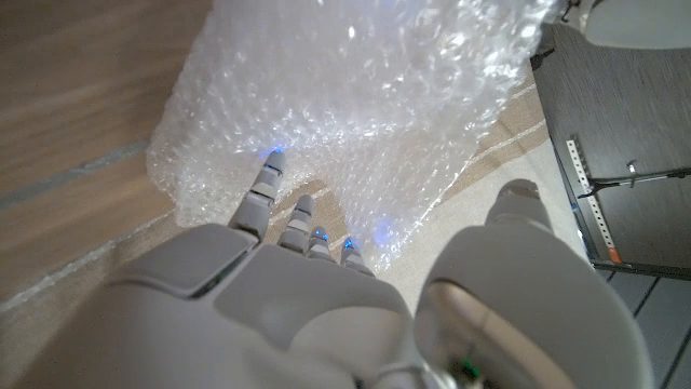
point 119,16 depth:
10 centimeters
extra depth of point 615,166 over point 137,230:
107 centimeters
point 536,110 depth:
77 centimeters
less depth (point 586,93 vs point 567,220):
Point 567,220
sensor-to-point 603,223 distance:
164 centimeters
